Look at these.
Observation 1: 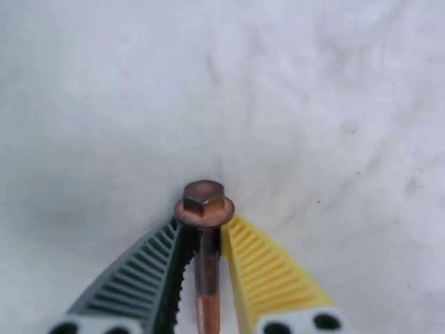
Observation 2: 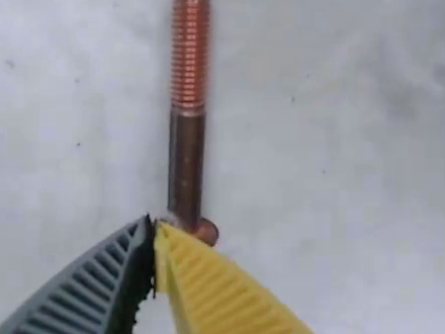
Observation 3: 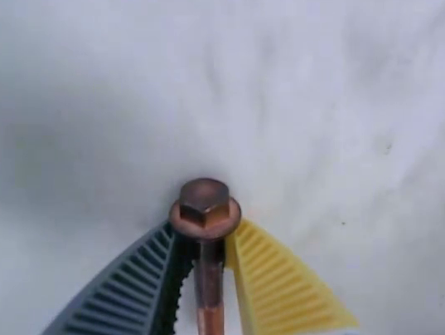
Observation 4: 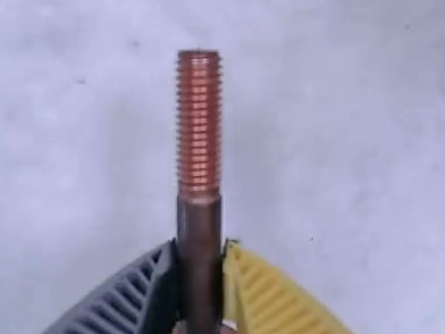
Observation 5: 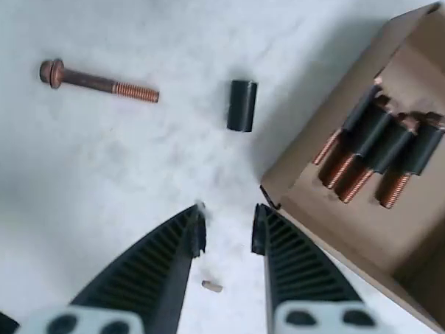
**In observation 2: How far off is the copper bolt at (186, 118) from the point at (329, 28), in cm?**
about 4.4 cm

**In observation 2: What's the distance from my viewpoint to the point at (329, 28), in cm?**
about 12.1 cm

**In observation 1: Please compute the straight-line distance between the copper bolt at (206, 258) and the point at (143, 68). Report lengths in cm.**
about 7.1 cm

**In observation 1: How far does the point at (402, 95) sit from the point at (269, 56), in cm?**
about 4.7 cm

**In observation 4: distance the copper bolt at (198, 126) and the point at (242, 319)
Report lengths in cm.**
about 4.2 cm

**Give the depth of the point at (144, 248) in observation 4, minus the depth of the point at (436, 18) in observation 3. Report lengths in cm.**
8.2 cm

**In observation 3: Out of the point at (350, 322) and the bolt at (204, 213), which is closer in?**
the point at (350, 322)

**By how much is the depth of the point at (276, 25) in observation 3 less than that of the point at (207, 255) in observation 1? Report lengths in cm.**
2.4 cm

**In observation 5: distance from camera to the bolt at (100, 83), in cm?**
about 21.1 cm

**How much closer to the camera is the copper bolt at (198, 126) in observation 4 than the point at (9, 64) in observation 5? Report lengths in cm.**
10.4 cm

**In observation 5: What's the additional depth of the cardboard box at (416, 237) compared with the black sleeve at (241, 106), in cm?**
about 3.8 cm

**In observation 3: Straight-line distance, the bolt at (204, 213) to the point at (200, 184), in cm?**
about 1.0 cm

